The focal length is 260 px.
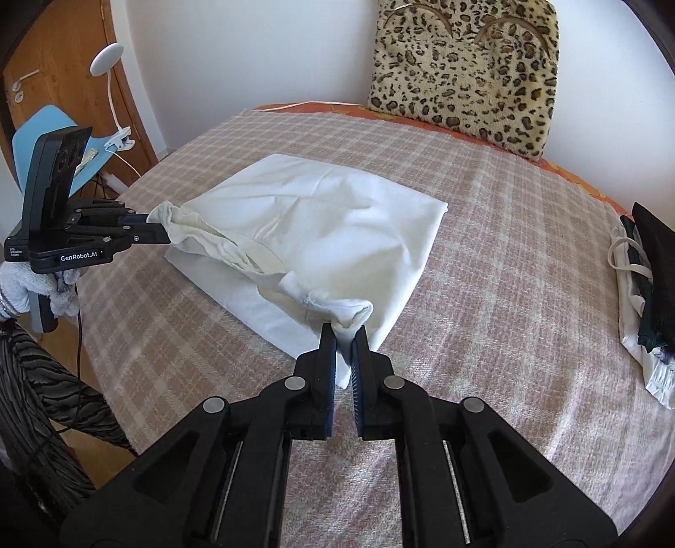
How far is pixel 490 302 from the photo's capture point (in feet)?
0.628

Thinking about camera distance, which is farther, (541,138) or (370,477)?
(541,138)

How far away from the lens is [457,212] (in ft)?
0.845

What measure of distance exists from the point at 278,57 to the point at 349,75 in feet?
0.801

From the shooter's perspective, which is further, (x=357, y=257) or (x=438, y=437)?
(x=357, y=257)

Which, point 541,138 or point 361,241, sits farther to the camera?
point 541,138

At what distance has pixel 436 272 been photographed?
0.705 ft

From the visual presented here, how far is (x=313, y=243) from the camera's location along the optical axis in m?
0.189

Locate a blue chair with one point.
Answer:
(31,136)

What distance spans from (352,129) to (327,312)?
0.388 m

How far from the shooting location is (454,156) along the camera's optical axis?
334mm

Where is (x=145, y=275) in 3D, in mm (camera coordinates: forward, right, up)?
(244, -227, -12)

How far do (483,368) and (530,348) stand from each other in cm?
5.1

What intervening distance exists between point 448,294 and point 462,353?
5.2cm

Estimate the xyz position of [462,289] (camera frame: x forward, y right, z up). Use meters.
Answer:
(0.202, 0.104, -0.020)

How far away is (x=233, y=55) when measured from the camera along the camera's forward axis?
60.5 cm

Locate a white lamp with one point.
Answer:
(108, 59)

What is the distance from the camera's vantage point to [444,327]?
7.22 inches

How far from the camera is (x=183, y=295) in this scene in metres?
0.221
